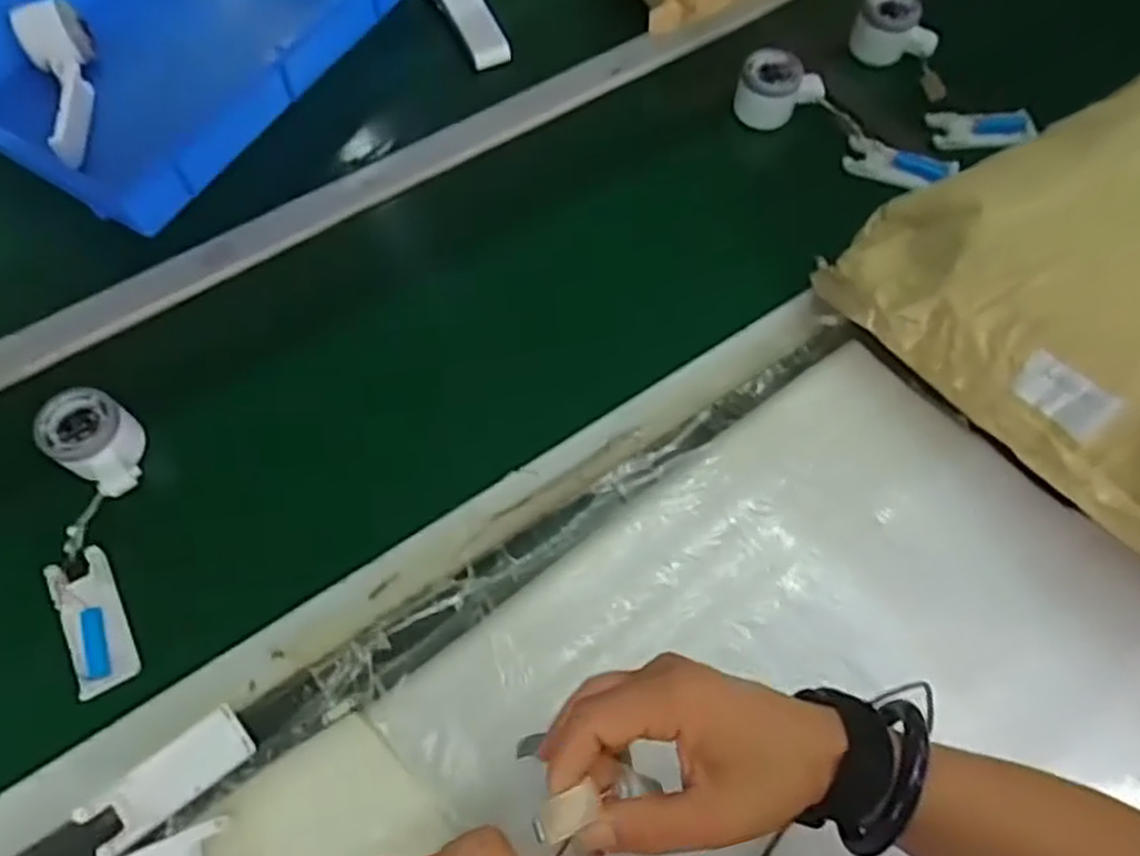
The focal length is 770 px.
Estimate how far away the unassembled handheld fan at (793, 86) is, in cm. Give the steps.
Edge pixels: (739, 74), (956, 173)
Physical size ≈ 23.0 cm
Size in pixels = √((956 - 739)² + (173 - 74)²) = 239 px
Distance = focal length · physical size / size in pixels = 770 · 23.0 / 239 = 74.1 cm
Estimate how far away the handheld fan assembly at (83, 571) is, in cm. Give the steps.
Edge pixels: (87, 387), (108, 690)
Physical size ≈ 22.0 cm
Size in pixels = √((108 - 87)² + (690 - 387)²) = 304 px
Distance = focal length · physical size / size in pixels = 770 · 22.0 / 304 = 55.7 cm
